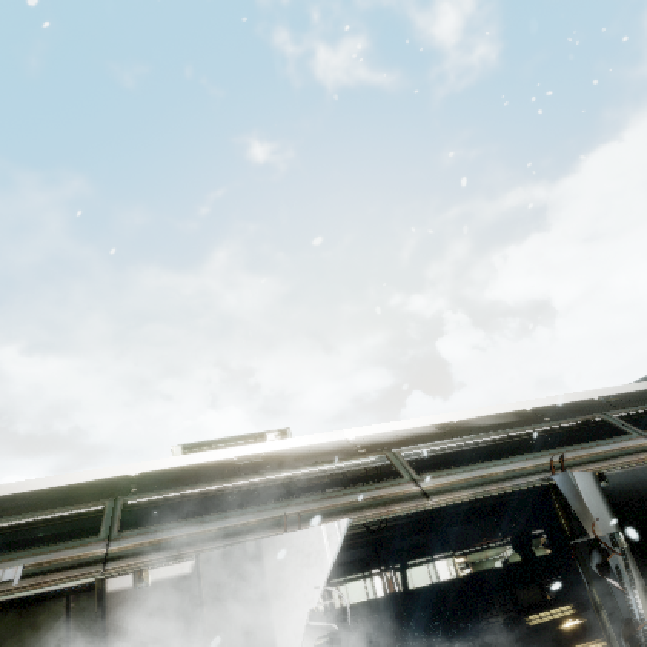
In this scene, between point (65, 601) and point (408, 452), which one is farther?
point (408, 452)

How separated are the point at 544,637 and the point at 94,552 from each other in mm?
10639

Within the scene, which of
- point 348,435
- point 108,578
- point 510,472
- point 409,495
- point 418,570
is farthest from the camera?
point 418,570

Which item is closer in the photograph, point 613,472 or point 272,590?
point 272,590

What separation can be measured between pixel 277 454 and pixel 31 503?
3637 millimetres

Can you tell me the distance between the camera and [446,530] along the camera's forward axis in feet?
44.2

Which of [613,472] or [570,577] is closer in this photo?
[613,472]

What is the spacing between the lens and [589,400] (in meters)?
9.84

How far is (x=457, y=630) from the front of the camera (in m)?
12.2

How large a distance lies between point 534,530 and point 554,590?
160cm

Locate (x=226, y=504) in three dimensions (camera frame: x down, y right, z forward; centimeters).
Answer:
(380, -198, 977)

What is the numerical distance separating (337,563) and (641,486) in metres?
8.52

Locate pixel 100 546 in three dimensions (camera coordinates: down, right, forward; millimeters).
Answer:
(2406, -2354, 5010)

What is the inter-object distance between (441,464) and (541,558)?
18.1 ft

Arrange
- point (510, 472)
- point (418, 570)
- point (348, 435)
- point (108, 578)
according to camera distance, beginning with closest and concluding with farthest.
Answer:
point (108, 578) → point (510, 472) → point (348, 435) → point (418, 570)

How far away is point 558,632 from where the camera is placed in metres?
11.0

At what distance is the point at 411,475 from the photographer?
6.18m

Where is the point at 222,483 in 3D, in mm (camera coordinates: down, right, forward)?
(2087, -1286, 6074)

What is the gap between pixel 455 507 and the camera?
41.2 ft

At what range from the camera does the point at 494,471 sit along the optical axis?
20.5 ft

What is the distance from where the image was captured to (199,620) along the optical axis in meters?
4.51

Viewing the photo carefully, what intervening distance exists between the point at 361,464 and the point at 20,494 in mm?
5096

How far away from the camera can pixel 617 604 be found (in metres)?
5.44
